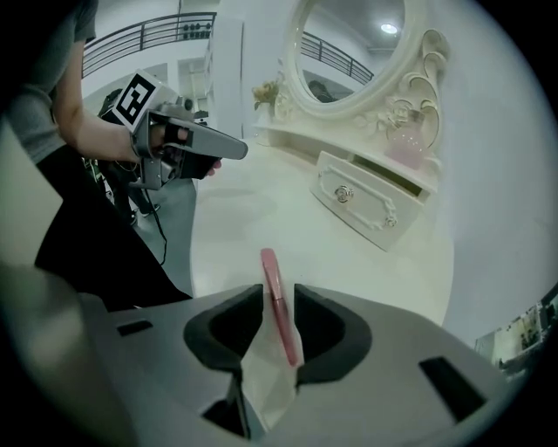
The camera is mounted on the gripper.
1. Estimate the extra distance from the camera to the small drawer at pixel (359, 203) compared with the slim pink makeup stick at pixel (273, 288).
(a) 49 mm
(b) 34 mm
(b) 34 mm
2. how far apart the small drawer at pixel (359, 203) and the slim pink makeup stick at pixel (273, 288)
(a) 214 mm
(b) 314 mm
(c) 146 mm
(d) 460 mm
(c) 146 mm
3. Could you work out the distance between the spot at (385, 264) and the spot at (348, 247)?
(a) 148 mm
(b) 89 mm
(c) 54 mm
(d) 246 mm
(c) 54 mm
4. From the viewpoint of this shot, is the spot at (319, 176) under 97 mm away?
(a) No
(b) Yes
(a) No
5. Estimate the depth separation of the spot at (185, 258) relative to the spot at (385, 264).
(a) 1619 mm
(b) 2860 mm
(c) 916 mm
(c) 916 mm
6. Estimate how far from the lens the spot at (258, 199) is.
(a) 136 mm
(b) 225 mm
(b) 225 mm
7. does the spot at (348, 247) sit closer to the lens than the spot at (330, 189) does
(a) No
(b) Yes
(b) Yes
